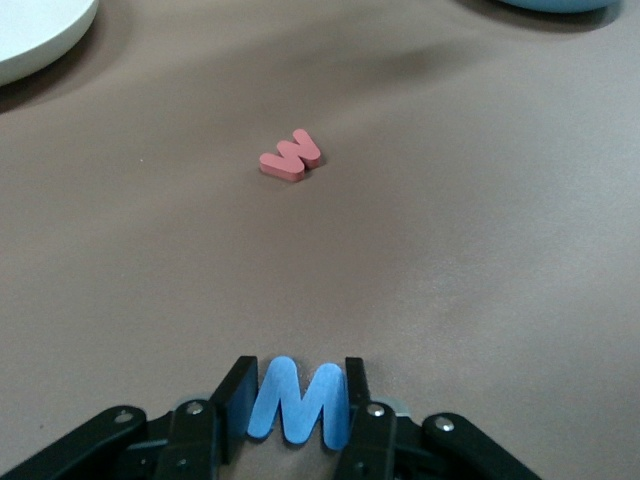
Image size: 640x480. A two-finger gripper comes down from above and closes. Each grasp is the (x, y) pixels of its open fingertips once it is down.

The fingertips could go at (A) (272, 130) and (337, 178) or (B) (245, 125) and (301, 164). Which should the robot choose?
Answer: A

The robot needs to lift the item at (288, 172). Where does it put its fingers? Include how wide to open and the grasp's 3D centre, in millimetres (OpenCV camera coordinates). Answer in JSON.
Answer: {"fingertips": [[265, 140], [323, 182]], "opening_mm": 46, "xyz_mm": [-17, -48, 224]}

